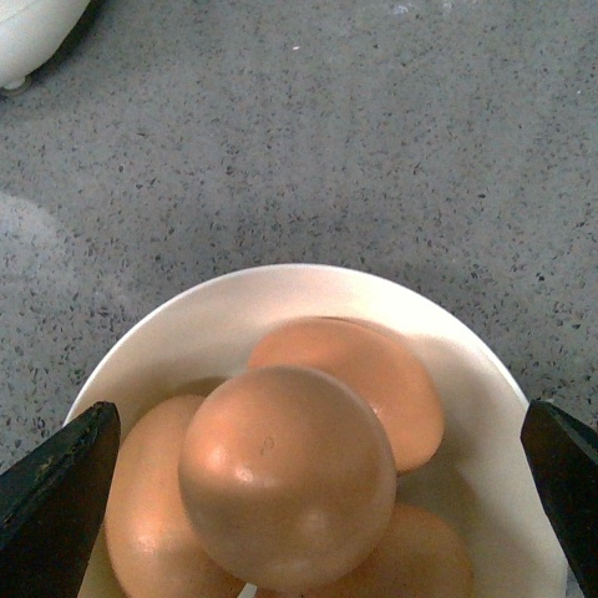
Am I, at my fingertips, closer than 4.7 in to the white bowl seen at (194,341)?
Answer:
yes
